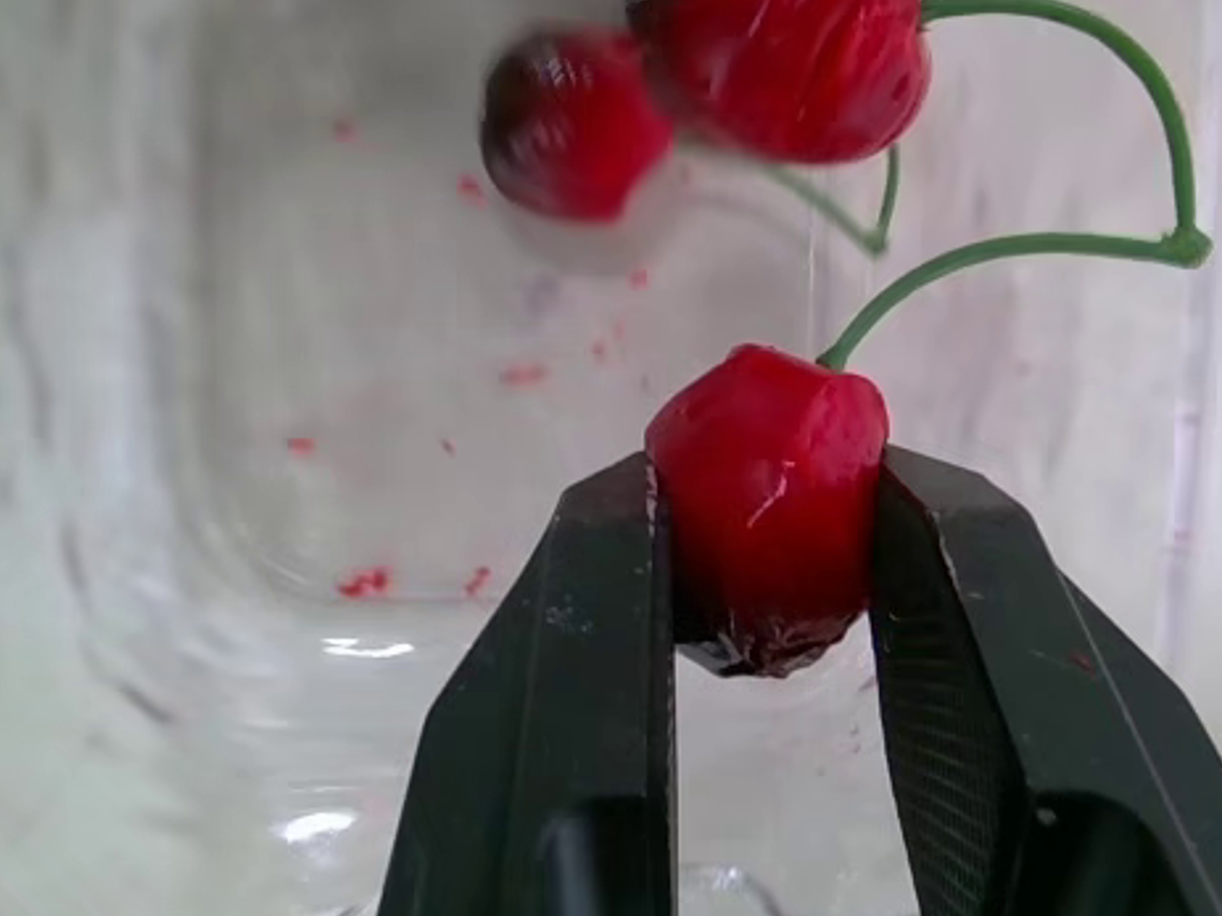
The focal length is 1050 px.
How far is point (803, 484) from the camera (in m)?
0.084
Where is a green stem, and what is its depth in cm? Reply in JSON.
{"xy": [869, 238], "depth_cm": 18.2}
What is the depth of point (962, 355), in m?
0.184
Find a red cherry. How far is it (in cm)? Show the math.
Location: (769, 447)
Opposite edges: (737, 671), (778, 351)
Size in pixels = √((778 - 737)² + (671 - 351)²) = 323 px
Actual size ≈ 2.8 cm
Distance = focal length · actual size / size in pixels = 1050 · 2.8 / 323 = 9.1 cm
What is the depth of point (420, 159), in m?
0.169
